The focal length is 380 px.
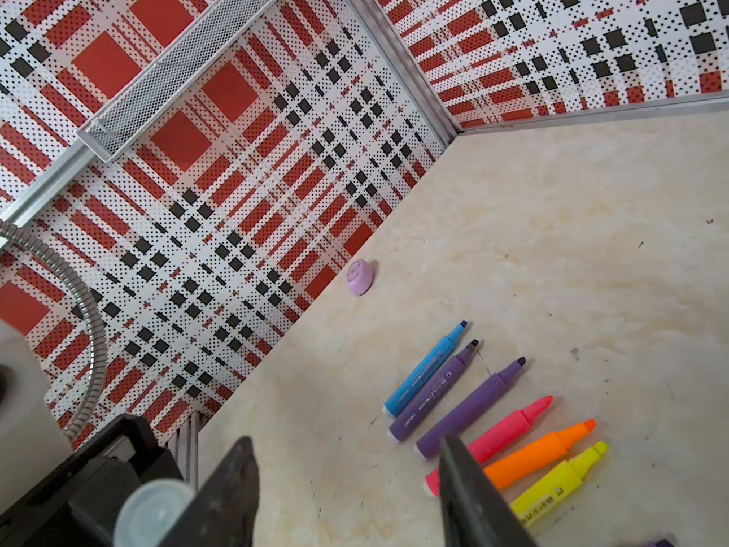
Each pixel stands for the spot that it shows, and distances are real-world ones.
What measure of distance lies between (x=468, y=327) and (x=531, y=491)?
0.17 meters

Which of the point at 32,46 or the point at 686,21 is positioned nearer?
the point at 686,21

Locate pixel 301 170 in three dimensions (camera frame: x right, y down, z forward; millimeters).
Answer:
(-120, -185, 708)

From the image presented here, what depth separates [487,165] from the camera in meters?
0.60

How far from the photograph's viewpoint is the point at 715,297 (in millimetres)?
284

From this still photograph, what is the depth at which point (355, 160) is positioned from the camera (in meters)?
0.75

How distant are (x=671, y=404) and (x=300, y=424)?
385mm

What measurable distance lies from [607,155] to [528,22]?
215 millimetres

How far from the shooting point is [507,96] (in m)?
0.64

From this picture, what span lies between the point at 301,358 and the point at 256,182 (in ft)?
1.00

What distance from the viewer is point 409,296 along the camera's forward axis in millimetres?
518

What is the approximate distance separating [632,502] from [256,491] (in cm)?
25.2

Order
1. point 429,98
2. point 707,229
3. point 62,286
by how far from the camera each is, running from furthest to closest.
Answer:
point 429,98, point 62,286, point 707,229

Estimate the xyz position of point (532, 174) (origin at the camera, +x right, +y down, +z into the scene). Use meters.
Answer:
(0.223, -0.125, 0.509)

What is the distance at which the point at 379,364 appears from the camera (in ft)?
1.55

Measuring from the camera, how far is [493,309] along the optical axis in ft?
1.35

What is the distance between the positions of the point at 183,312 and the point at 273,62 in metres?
0.45

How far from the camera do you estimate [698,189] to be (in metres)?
0.34

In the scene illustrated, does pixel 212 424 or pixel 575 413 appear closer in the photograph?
pixel 575 413

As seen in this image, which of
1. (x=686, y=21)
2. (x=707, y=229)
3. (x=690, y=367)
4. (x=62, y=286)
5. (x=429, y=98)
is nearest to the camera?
(x=690, y=367)

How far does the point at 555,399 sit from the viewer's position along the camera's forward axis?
12.30 inches

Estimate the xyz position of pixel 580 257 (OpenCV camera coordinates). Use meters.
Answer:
(0.210, -0.016, 0.380)

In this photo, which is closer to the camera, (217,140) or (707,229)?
(707,229)
